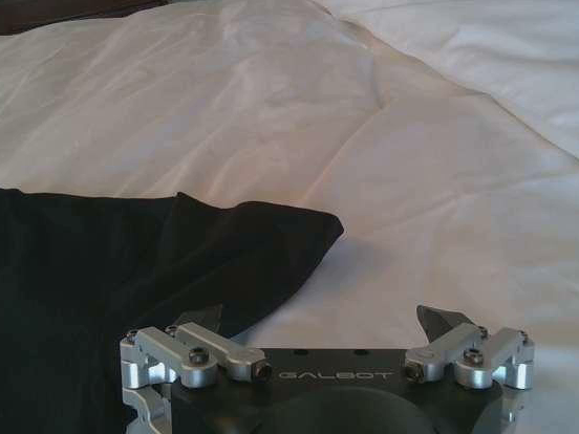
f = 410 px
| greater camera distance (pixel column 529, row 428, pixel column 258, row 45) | pixel column 258, row 45 |
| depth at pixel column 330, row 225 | 283mm |
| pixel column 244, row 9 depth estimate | 964mm |
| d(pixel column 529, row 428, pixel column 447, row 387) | 101mm |
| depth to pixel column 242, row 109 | 519mm |
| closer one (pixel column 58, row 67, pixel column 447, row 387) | pixel column 447, row 387 |
